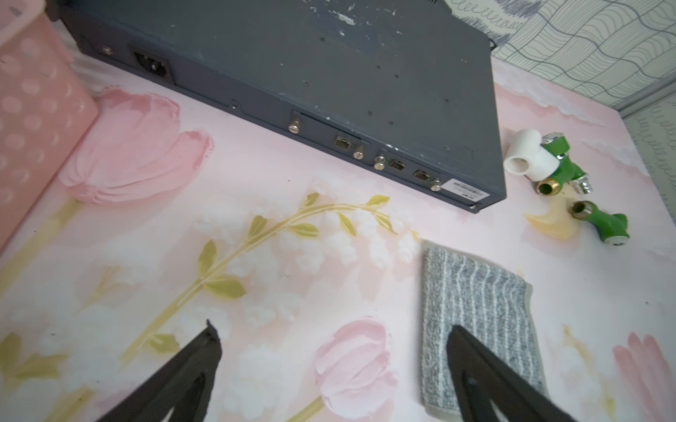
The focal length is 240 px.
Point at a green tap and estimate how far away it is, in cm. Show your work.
Pixel: (569, 172)
Edge pixels: (560, 133), (563, 184)
Apparent span = √((563 - 560)² + (184 - 133)²) = 51 px
True span ≈ 7.1 cm
Distance from the camera = focal length × true span / apparent span = 240 × 7.1 / 51 = 33.4 cm
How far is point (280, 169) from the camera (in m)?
0.234
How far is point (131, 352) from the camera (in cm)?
15.5
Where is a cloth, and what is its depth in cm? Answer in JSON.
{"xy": [475, 296], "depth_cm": 24.2}
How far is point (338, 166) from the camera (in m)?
0.256
